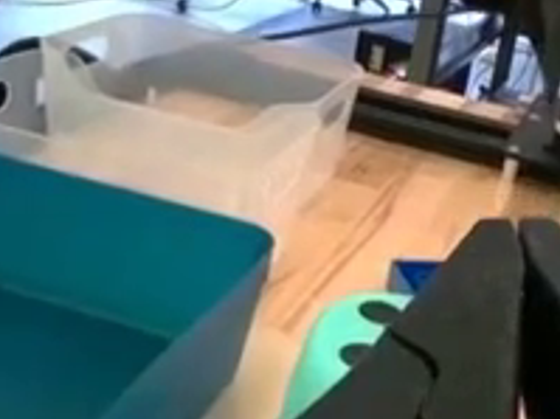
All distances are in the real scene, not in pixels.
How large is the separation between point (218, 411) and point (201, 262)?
0.232 feet

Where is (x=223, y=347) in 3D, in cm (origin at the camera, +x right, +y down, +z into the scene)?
(-2.2, 5.7, 40.5)

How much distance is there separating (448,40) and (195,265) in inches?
83.15

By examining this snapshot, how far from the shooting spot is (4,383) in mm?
426

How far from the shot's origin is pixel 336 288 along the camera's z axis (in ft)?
1.75

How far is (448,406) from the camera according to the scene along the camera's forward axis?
0.06 metres

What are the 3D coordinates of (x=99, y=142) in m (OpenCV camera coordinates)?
(-0.114, -0.046, 0.624)

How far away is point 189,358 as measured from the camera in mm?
360

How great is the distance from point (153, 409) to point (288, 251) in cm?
23.7

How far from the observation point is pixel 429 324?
0.08 metres

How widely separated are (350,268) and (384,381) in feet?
1.61

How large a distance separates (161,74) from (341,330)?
1.563 feet

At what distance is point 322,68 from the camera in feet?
2.29

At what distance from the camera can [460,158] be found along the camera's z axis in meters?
0.75

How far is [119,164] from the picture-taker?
0.62 metres

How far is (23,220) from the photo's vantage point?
1.581ft

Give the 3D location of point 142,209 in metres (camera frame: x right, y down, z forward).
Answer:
(-0.063, -0.001, 0.457)
